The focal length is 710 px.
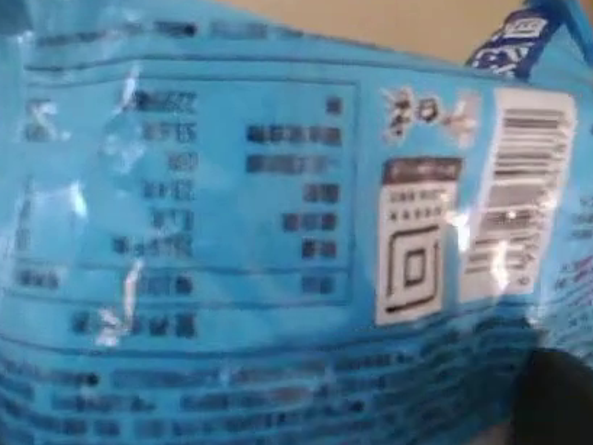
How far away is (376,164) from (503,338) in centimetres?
4.1

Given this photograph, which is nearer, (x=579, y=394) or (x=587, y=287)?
(x=579, y=394)

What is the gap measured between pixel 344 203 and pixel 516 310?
0.040 meters

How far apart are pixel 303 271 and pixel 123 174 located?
0.080 feet

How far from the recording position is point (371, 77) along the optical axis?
0.086 m

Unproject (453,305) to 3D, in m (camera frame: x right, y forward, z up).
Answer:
(0.022, 0.103, -0.012)

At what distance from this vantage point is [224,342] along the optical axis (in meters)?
0.086

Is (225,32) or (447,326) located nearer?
(225,32)

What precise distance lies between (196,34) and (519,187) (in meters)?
0.052

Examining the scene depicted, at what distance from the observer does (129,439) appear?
8.5cm

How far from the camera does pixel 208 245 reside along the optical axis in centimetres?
8.4

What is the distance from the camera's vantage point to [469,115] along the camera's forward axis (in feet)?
0.312

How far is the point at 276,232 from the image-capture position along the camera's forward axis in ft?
0.280

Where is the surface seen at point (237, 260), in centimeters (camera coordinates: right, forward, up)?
(-0.7, 8.5, -0.4)

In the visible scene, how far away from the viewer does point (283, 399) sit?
90 mm

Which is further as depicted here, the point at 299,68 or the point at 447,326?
the point at 447,326

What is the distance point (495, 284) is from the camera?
10.7cm
